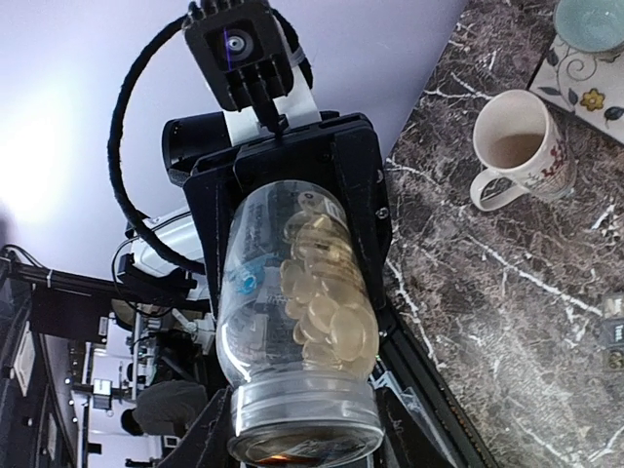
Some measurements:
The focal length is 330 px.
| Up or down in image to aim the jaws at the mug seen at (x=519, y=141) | up |
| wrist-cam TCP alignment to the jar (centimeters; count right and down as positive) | [-0.2, -3.0] |
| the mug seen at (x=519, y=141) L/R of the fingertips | right |
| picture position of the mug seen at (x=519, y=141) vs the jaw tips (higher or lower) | higher |
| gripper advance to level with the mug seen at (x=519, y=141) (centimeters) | 27.9 |
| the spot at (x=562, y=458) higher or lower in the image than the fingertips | lower |
